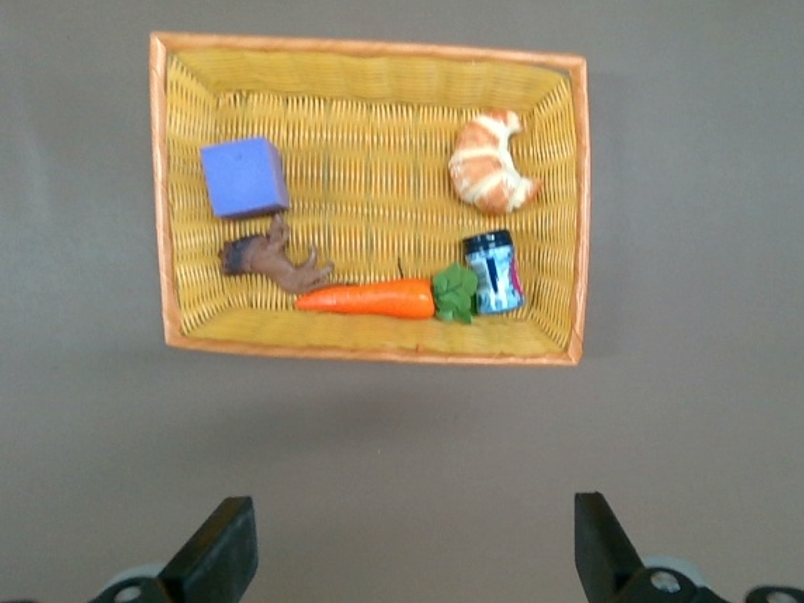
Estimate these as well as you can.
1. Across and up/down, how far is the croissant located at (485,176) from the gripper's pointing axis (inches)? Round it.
2 inches right; 5 inches up
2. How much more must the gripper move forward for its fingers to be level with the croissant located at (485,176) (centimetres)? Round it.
~37 centimetres
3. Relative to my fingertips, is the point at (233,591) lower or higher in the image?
lower
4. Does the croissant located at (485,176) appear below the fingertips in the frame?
no
